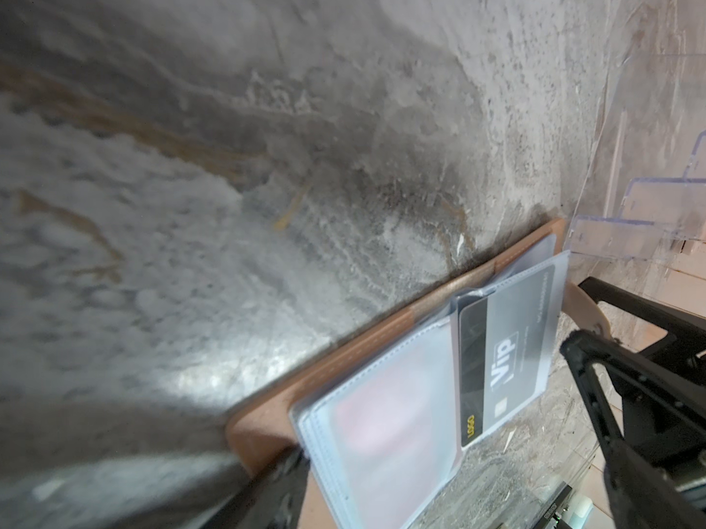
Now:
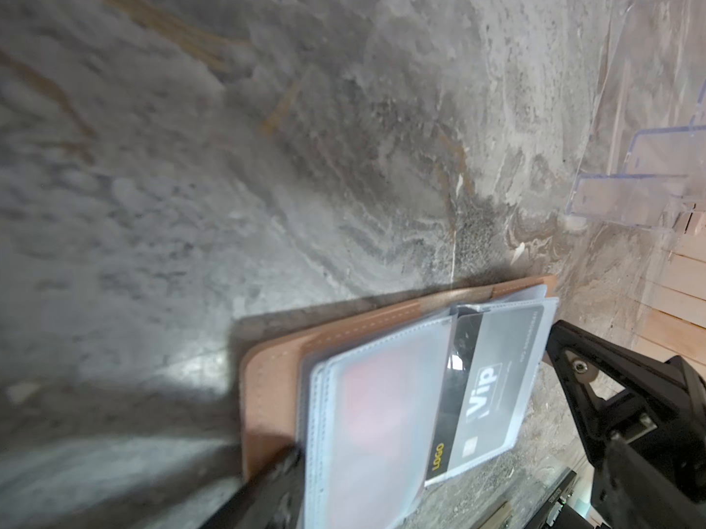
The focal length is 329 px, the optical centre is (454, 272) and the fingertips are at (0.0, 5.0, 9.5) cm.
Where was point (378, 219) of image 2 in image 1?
[382, 286]
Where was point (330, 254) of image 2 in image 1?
[336, 324]
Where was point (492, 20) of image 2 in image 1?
[493, 93]
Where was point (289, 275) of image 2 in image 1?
[296, 350]
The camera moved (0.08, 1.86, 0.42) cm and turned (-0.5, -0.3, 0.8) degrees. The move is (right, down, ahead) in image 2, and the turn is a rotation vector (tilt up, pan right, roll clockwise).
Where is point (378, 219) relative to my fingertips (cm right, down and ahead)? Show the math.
Match in image 1: (382, 286)
Lens distortion: small
With the camera's turn undone = (382, 286) rotated by (0.5, 0.3, -0.8) degrees = (384, 284)
Parallax in y = 284 - 219 = 65 px
Pixels from centre = 284 - 272 = 12 px
Depth = (focal length × move down - pixels from centre × move ahead) / parallax = (329 × 1.86 - 12 × 0.42) / 65 = (611.94 - 5.04) / 65 = 606.9 / 65 = 9.3 cm
Right of the camera = (x - centre x) × depth / focal length = (378 - 454) × 9.3 / 329 = -2.1 cm
Down from the camera = (y - centre y) × depth / focal length = (219 - 272) × 9.3 / 329 = -1.5 cm
From the fingertips = (right, down, depth) - fingertips = (-2.1, -1.5, 9.3) - (0.0, 5.0, 9.5) = (-2.1, -6.5, -0.2) cm
Between the fingers? no
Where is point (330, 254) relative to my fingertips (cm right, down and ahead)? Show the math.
Match in image 1: (336, 324)
Lens distortion: small
With the camera's turn undone = (336, 324) rotated by (0.5, 0.3, -0.8) degrees = (339, 323)
Parallax in y = 323 - 254 = 69 px
Pixels from centre = 323 - 272 = 51 px
Depth = (focal length × move down - pixels from centre × move ahead) / parallax = (329 × 1.86 - 51 × 0.42) / 69 = (611.94 - 21.42) / 69 = 590.52 / 69 = 8.6 cm
Right of the camera = (x - centre x) × depth / focal length = (330 - 454) × 8.6 / 329 = -3.2 cm
Down from the camera = (y - centre y) × depth / focal length = (254 - 272) × 8.6 / 329 = -0.5 cm
From the fingertips = (right, down, depth) - fingertips = (-3.2, -0.5, 8.6) - (0.0, 5.0, 9.5) = (-3.2, -5.5, -0.9) cm
Between the fingers? no
